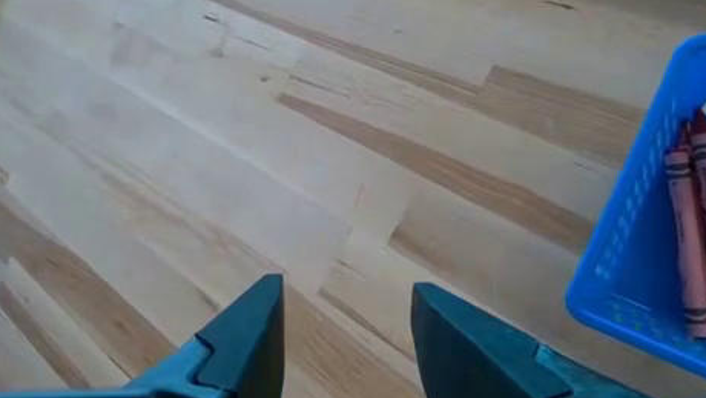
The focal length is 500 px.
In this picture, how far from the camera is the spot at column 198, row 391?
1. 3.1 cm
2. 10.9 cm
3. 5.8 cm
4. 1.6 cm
3. 5.8 cm
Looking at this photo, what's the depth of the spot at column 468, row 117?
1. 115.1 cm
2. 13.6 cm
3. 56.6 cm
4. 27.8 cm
4. 27.8 cm
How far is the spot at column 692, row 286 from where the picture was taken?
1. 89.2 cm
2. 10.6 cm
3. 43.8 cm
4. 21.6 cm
4. 21.6 cm
